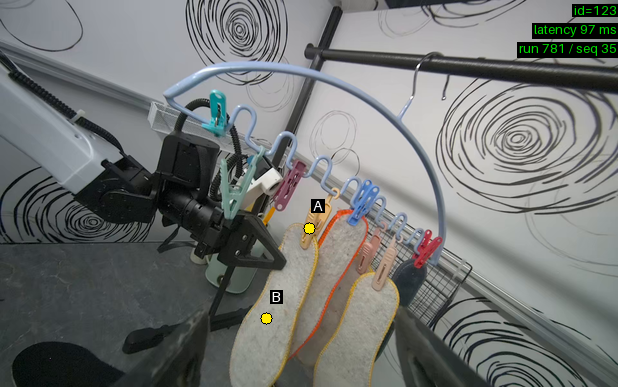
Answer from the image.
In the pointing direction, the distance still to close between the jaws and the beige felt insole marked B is 114 millimeters.
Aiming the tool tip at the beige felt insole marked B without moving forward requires 46 millimeters to the left and 165 millimeters down.
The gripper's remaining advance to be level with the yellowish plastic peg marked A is 159 millimeters.
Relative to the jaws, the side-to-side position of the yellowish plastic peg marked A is 7 millimeters to the right.
